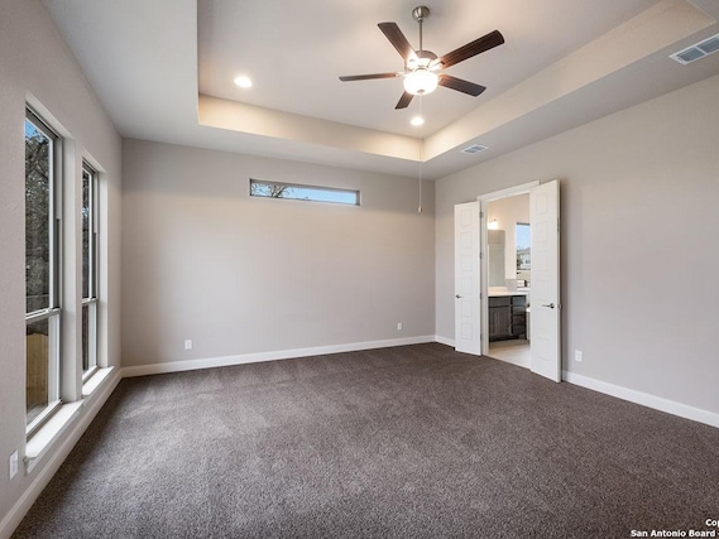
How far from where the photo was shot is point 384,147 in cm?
500

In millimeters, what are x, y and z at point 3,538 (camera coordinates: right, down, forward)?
(-1729, 1309, 1741)

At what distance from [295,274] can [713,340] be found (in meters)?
4.70

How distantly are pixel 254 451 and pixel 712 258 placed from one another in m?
4.12

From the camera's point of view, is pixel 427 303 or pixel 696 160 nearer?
pixel 696 160

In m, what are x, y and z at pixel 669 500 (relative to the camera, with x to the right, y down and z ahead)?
(1.81, 1.35, 1.93)

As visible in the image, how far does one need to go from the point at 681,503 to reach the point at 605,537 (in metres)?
0.66

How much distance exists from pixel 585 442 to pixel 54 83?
15.2 feet

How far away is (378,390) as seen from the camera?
150 inches

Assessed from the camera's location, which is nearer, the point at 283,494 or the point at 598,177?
the point at 283,494

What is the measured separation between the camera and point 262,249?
5018mm

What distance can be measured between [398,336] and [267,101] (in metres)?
4.08

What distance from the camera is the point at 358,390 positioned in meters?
3.83

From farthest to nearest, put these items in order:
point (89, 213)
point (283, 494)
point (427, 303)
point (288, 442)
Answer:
point (427, 303) → point (89, 213) → point (288, 442) → point (283, 494)

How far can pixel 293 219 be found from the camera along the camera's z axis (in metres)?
5.20

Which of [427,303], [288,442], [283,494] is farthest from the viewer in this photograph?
[427,303]

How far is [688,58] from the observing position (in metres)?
2.57

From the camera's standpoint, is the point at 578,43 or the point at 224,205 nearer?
the point at 578,43

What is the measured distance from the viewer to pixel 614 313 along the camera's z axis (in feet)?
11.7

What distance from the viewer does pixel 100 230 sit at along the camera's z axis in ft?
12.3

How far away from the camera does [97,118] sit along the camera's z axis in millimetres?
3401

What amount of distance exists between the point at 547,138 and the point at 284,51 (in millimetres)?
3246

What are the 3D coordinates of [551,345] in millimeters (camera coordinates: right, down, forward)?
(2354, 924, 4095)
